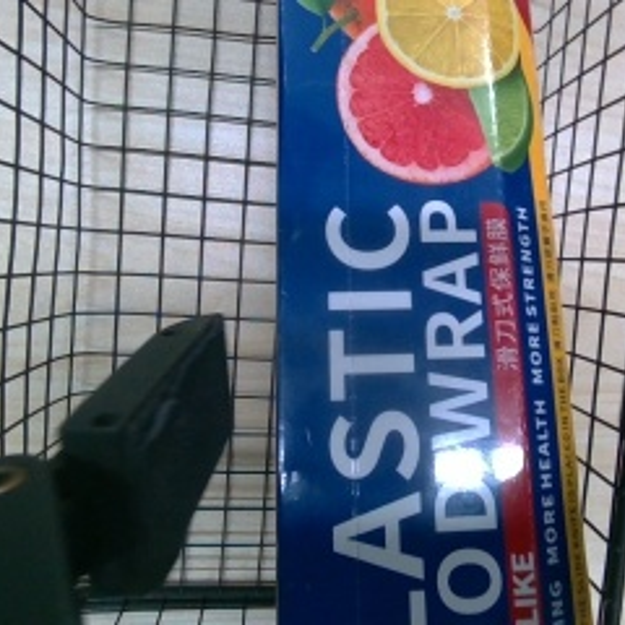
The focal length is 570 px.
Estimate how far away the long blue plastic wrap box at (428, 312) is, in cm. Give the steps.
Actual span: about 4.8 cm
Opposite edges: (277, 312), (561, 312)
Apparent span = 561 - 277 = 284 px
Distance = focal length * actual span / apparent span = 570 * 4.8 / 284 = 9.6 cm
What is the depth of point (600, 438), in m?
0.213
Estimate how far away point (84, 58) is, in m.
0.172
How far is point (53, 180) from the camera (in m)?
0.174
